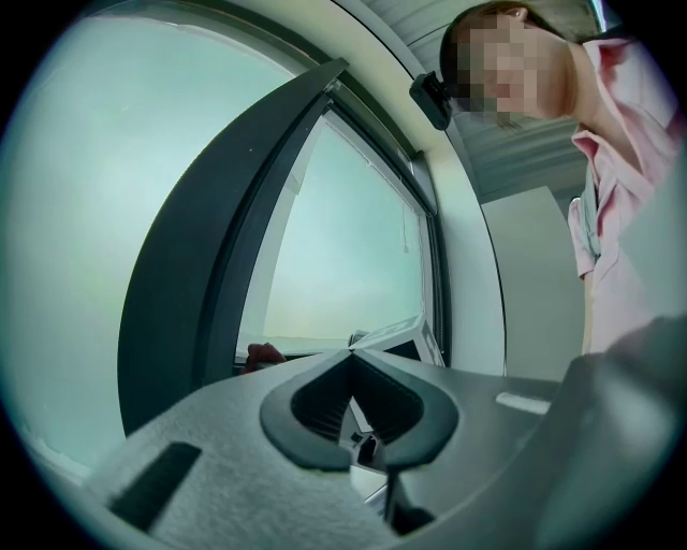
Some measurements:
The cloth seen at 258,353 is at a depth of 0.17 metres.
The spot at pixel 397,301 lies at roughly 0.58 metres from the camera.
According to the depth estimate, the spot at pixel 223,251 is 0.16 metres from the camera.
